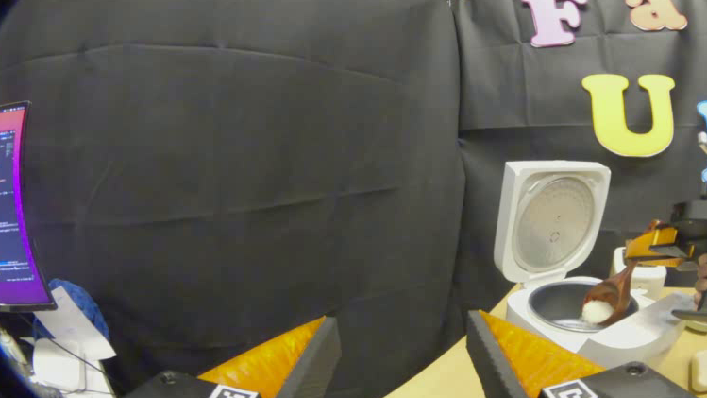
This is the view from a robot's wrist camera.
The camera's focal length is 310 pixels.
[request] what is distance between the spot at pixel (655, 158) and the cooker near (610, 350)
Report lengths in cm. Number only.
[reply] 82.7
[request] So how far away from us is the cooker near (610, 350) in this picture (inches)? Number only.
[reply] 9.2
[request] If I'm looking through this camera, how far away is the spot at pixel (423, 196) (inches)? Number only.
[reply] 42.7
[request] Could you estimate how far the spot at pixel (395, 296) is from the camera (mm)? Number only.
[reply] 1030
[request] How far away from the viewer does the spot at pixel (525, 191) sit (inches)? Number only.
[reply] 18.0
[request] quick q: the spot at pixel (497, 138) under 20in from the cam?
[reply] No
